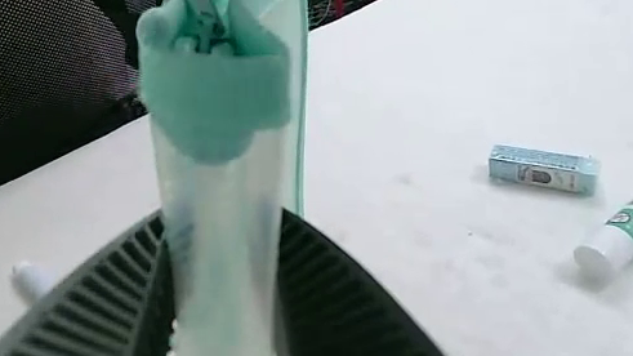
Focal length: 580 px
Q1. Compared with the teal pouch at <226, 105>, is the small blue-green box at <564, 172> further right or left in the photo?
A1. Right.

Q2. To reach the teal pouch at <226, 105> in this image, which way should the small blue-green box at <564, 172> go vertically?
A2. Up.

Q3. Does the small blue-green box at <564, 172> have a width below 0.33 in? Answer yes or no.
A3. No.

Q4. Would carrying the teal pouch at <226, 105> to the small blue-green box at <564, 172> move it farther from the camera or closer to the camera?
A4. Farther.

